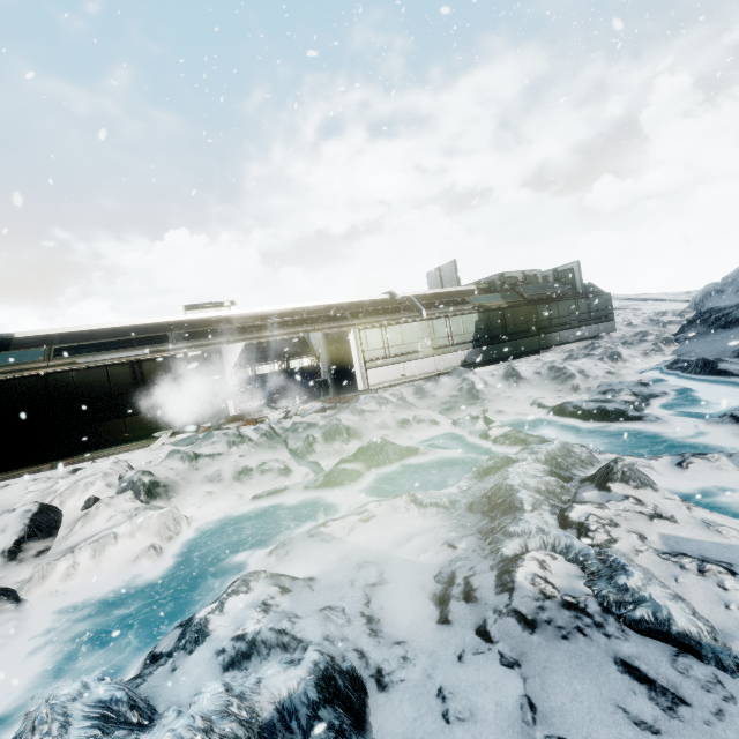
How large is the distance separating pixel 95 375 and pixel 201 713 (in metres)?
12.5

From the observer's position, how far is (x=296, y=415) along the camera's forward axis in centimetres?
1382

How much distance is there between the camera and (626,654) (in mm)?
2795

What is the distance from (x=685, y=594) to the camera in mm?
3275

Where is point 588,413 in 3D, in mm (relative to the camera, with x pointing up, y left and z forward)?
(-1147, -5644, 9531)

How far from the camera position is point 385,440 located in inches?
362

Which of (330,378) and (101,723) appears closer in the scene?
(101,723)

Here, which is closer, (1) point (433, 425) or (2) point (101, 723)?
(2) point (101, 723)

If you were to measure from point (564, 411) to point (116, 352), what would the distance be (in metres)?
14.5

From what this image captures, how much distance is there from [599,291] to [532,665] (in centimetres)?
2612

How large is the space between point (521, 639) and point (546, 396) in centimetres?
1093

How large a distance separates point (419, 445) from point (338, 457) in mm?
2661

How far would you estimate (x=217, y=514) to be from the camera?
25.1 feet

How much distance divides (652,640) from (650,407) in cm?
874

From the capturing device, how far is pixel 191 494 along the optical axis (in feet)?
26.7

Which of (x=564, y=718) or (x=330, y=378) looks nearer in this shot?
(x=564, y=718)

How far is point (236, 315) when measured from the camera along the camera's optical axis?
16.5 meters

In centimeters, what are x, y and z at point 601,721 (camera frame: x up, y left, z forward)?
(-232, -153, 244)

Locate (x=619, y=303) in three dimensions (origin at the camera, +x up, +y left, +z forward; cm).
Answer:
(859, -3233, 4778)

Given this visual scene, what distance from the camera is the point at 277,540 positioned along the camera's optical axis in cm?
628

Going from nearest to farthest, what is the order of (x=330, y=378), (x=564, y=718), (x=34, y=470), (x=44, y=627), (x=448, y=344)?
(x=564, y=718), (x=44, y=627), (x=34, y=470), (x=330, y=378), (x=448, y=344)

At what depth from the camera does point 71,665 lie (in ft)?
14.3

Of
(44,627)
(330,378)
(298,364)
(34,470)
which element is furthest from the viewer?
(298,364)
